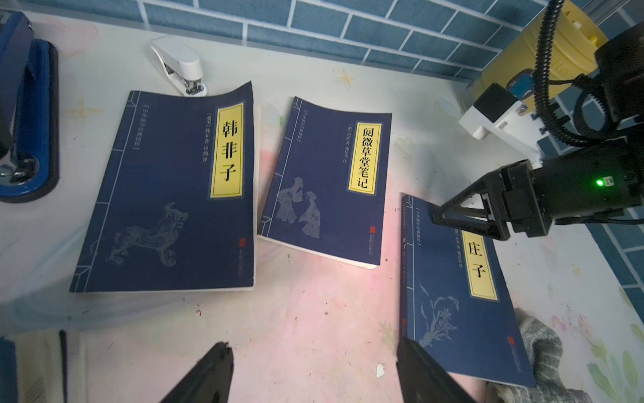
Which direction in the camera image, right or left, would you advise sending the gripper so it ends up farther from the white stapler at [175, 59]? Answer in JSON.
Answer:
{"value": "right"}
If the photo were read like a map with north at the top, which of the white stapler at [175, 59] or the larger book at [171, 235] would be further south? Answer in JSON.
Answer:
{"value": "the larger book"}
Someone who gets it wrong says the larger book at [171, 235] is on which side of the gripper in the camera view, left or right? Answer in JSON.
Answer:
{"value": "right"}
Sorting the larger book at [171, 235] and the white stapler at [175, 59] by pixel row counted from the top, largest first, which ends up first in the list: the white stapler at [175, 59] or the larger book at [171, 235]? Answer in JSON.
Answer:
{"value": "the larger book"}
